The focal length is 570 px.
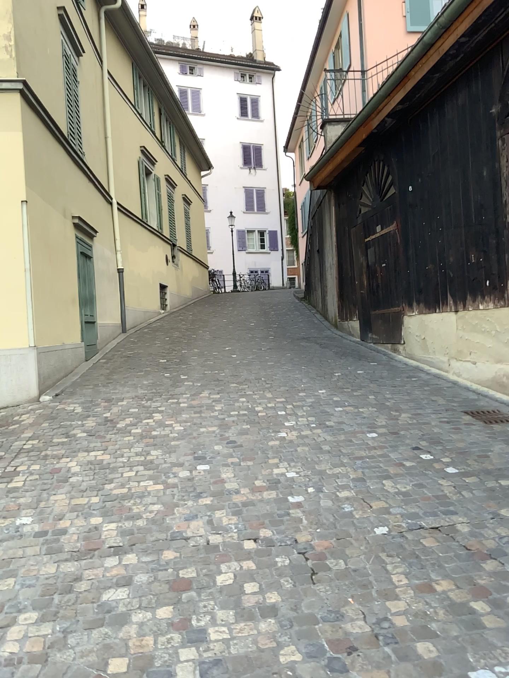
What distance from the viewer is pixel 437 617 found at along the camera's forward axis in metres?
2.35

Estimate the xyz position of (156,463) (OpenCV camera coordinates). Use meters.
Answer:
(-0.76, 0.97, 4.32)

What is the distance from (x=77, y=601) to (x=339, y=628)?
3.84ft

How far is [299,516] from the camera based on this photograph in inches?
132

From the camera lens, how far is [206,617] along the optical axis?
2.39 metres

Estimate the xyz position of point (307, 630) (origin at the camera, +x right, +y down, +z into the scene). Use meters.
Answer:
(0.21, 1.19, 2.29)

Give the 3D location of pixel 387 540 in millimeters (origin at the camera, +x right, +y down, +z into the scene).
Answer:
(702, 1085, 3018)

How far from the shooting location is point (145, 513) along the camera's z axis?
343 centimetres

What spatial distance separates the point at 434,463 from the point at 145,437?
243 centimetres

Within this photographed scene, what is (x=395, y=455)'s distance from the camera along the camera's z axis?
4320mm

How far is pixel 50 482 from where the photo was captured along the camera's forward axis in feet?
13.0

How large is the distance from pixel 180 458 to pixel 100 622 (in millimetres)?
2066

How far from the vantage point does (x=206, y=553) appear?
293 centimetres

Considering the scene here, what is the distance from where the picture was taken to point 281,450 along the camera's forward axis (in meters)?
4.57

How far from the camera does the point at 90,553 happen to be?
9.73 ft
